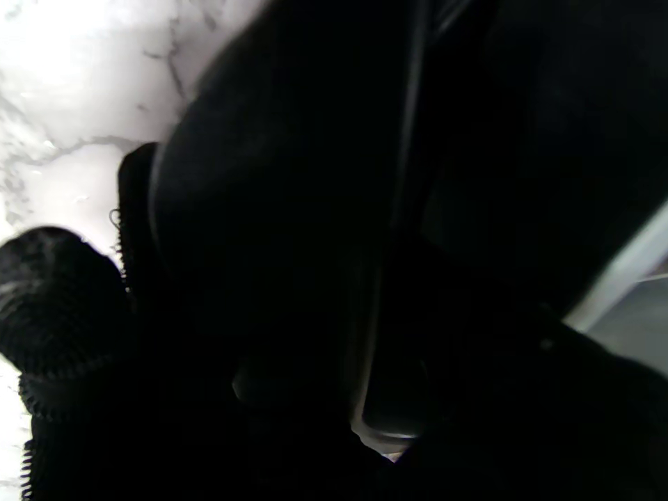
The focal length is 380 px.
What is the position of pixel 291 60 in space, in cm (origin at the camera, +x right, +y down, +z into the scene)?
(-0.8, -3.7, 7.3)

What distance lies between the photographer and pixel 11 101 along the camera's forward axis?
82 mm

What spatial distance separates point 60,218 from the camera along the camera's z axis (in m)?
0.108

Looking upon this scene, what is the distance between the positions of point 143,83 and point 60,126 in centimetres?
2.5

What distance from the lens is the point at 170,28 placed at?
0.082 meters

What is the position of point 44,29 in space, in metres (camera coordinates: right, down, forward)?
(-0.063, -0.048, 0.075)

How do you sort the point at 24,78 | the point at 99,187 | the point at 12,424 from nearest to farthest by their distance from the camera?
the point at 24,78 → the point at 99,187 → the point at 12,424

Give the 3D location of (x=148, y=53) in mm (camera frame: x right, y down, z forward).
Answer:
(-43, -46, 84)

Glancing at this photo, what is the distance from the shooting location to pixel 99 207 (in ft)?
0.358

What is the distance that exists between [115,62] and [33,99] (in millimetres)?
23

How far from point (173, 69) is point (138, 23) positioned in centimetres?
1.2

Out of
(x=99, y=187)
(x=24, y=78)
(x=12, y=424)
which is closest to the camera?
(x=24, y=78)

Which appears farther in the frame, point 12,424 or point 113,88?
point 12,424

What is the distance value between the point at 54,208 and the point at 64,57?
0.154 feet

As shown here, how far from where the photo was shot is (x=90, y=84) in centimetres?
8.5

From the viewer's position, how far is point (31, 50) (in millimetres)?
76

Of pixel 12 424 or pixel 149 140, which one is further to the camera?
pixel 12 424

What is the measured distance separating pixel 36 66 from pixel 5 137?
2.3 centimetres

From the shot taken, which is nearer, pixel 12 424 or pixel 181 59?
pixel 181 59

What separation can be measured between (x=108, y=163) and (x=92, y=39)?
33 millimetres

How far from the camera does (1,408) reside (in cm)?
17.9

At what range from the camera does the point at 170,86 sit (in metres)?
0.090

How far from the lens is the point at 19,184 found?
97mm
